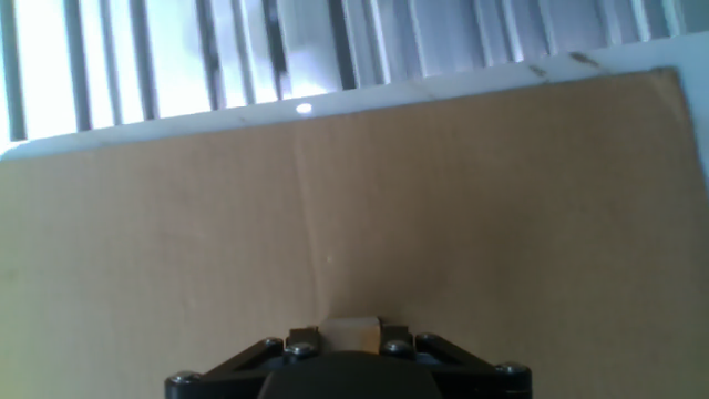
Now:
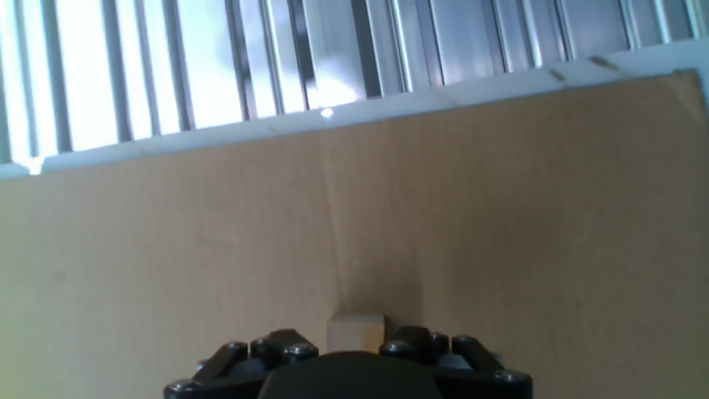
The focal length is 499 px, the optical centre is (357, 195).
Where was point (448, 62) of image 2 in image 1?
[427, 56]
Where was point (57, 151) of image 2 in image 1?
[9, 139]
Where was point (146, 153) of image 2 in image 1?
[106, 143]
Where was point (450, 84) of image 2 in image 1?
[428, 77]
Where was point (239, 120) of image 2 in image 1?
[207, 110]
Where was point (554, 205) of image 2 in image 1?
[536, 202]
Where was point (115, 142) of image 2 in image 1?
[73, 131]
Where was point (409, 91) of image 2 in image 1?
[386, 83]
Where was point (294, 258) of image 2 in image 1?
[262, 257]
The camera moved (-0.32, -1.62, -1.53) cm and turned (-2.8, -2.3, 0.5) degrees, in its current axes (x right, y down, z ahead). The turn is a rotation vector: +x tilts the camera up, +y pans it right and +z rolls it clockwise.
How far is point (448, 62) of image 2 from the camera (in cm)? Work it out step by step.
In image 1: (427, 56)
Lens distortion: small
Without the rotation = (427, 56) rotated by (2.8, 2.3, -0.5) degrees = (447, 28)
Shift in y = 28 - 62 = -34 px
Pixels from centre = 28 - 195 = -167 px
Depth = (focal length * move down - pixels from centre * move ahead) / shift = (499 * (-1.62) - (-167) * (-1.53)) / (-34) = (-808.38 - 255.51) / (-34) = -1063.89 / (-34) = 31.3 cm
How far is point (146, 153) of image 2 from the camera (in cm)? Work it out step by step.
In image 1: (106, 143)
Lens distortion: small
Without the rotation = (106, 143) rotated by (2.8, 2.3, -0.5) degrees = (129, 122)
Shift in y = 122 - 153 = -31 px
Pixels from centre = 122 - 195 = -73 px
Depth = (focal length * move down - pixels from centre * move ahead) / shift = (499 * (-1.62) - (-73) * (-1.53)) / (-31) = (-808.38 - 111.69) / (-31) = -920.07 / (-31) = 29.7 cm
